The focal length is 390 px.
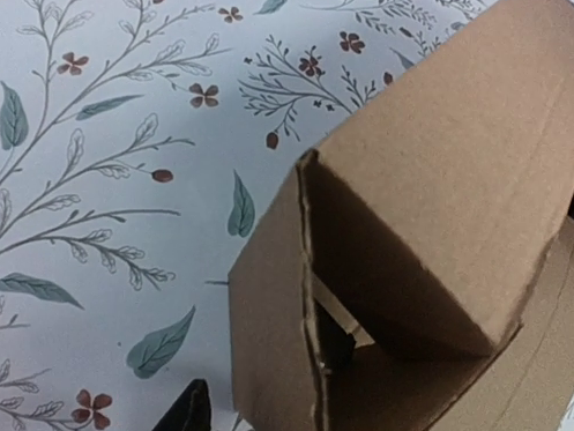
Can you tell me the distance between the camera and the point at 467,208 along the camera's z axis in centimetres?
6.8

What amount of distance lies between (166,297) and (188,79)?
0.094 metres

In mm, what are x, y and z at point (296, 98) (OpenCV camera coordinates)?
(4, -54, 178)

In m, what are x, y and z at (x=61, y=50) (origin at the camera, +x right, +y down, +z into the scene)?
(-0.103, -0.074, 0.148)

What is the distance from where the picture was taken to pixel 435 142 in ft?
0.236

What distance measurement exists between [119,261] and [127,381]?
0.141 feet

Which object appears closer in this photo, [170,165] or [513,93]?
[513,93]

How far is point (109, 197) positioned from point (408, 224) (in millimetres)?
115

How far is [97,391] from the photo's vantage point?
0.116 m

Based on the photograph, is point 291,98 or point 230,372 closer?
point 230,372

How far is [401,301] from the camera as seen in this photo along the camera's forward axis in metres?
0.073

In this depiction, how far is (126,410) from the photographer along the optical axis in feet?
0.386

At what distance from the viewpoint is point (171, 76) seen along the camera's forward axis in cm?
16.1

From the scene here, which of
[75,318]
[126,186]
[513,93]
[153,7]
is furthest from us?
[153,7]

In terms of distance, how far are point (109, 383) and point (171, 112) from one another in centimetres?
10.9

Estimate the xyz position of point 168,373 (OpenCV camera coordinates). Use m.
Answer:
(-0.041, 0.056, 0.126)

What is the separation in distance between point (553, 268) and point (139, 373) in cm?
22.5

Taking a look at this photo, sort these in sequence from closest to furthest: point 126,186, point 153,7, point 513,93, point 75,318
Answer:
point 513,93 → point 75,318 → point 126,186 → point 153,7

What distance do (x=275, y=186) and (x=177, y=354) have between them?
76 millimetres

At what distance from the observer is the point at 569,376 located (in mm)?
182

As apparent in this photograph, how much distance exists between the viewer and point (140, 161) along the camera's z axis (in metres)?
0.146

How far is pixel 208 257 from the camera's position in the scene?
14.4 cm

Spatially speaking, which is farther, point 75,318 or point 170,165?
point 170,165
